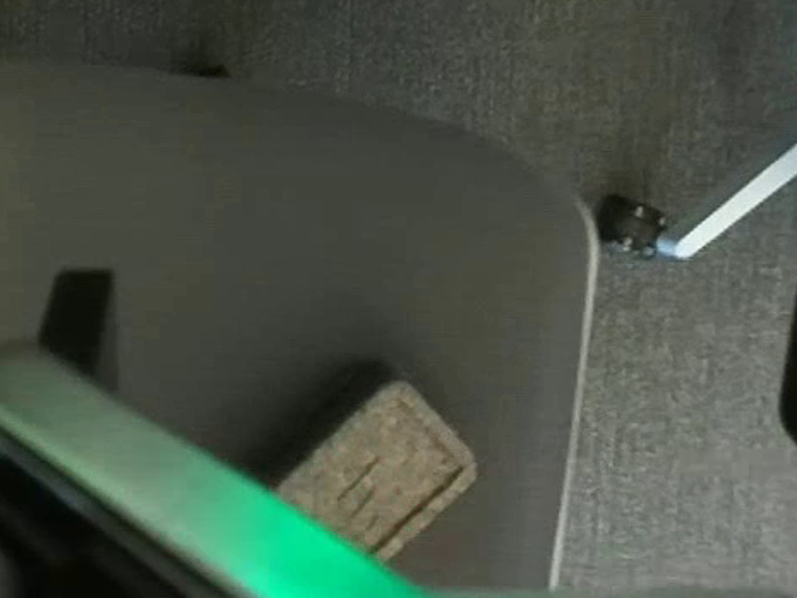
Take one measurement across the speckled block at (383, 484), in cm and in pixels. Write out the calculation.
True size ≈ 5.7 cm
Endpoints: (312, 408), (424, 528)
Apparent size = sqrt((424 - 312)^2 + (528 - 408)^2) = 164 px
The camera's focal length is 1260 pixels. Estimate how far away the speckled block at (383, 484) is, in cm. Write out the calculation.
Distance from the camera = focal length * true size / apparent size = 1260 * 5.7 / 164 = 43.8 cm
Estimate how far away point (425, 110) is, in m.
1.275
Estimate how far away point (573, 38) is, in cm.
129.6
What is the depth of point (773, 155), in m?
1.319
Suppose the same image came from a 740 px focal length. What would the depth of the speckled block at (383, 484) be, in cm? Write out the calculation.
Distance from the camera = focal length * true size / apparent size = 740 * 5.7 / 164 = 25.7 cm
